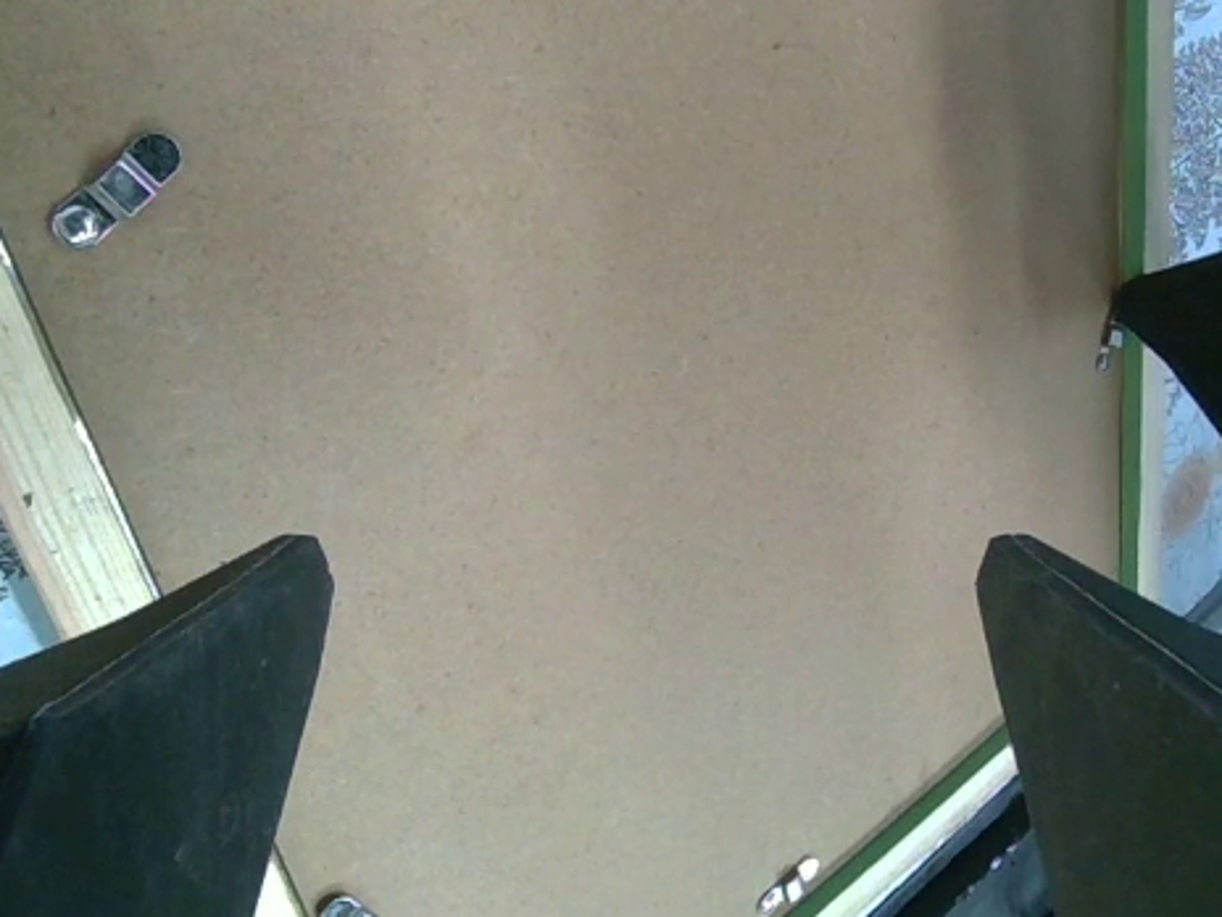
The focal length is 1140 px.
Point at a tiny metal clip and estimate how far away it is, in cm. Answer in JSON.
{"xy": [114, 196], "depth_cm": 18.6}
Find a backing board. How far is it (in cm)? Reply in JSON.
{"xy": [588, 312], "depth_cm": 24.8}
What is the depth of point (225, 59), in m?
0.194
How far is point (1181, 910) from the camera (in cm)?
9.2
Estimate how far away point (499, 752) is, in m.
0.260
